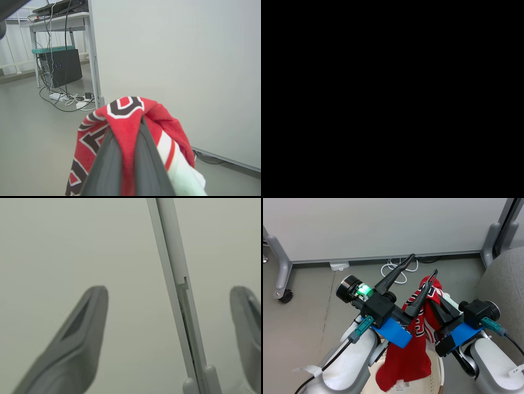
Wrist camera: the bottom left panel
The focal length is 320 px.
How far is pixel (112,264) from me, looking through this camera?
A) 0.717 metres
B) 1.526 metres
A
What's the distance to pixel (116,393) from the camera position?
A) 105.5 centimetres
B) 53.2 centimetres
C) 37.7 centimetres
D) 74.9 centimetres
D
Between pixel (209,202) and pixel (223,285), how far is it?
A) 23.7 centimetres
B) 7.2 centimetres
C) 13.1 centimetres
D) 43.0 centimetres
A
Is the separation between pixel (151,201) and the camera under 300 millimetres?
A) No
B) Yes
A
